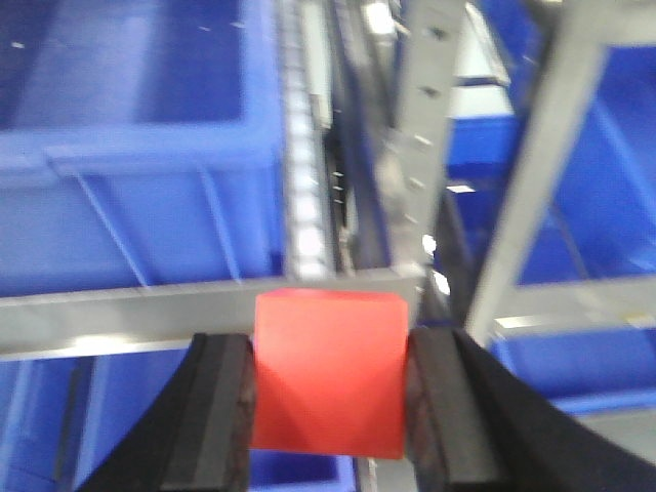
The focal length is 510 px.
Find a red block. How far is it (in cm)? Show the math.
Pixel: (329, 347)
Opposite edges: (257, 371), (403, 375)
Span in pixels = sqrt((403 - 257)^2 + (375 - 371)^2) = 146 px
True span ≈ 3.1 cm
Depth = focal length * true span / span in pixels = 510 * 3.1 / 146 = 10.8 cm
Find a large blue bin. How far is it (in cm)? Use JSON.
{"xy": [141, 113], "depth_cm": 53.1}
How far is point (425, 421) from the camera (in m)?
0.089
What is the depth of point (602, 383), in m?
0.903
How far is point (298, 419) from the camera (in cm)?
10.8
